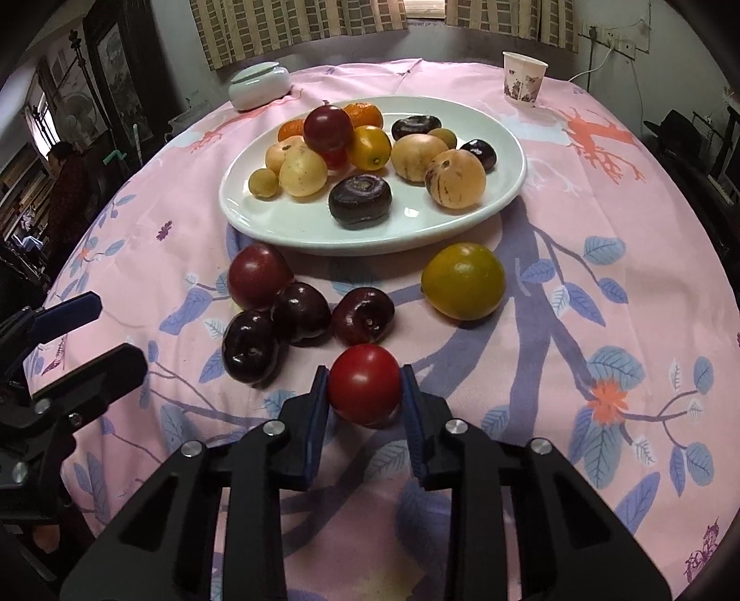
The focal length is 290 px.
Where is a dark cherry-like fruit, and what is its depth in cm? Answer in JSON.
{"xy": [363, 315], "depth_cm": 13.2}
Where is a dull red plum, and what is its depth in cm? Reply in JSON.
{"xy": [257, 276], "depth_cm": 14.5}
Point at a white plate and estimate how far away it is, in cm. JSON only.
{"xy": [463, 227], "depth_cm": 14.1}
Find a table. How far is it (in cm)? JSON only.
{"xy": [578, 259], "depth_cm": 15.0}
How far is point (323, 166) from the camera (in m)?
0.196
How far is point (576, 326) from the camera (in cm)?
12.9
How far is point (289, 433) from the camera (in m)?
0.078
